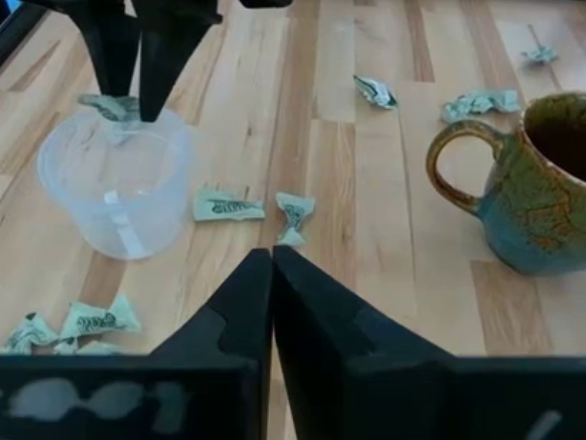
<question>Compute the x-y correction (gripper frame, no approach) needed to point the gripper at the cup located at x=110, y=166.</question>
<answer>11.2cm left / 5.8cm down</answer>
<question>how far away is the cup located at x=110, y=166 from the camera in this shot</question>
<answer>38.1cm</answer>
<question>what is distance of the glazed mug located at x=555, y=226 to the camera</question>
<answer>28.8cm</answer>
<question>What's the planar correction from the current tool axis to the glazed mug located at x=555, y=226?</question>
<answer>19.1cm right / 6.6cm down</answer>
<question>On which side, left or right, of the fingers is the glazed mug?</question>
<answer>right</answer>
